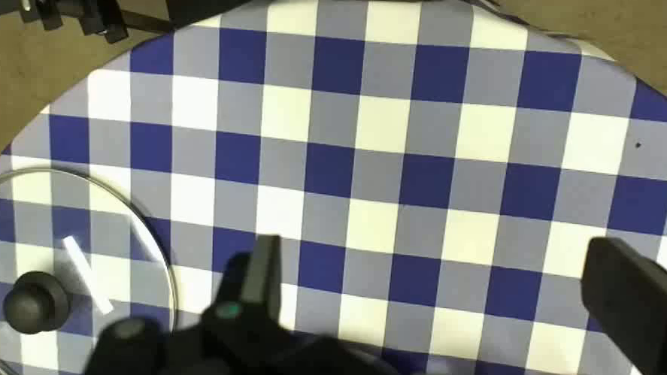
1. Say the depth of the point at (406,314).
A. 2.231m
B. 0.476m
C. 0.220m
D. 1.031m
B.
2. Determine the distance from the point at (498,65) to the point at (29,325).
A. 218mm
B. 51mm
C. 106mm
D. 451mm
D.
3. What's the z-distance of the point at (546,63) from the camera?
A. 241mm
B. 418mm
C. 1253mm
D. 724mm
B.
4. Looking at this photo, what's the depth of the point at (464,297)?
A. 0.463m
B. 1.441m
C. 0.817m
A.
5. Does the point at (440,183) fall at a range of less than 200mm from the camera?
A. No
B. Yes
A.
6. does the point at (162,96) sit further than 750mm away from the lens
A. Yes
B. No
B.
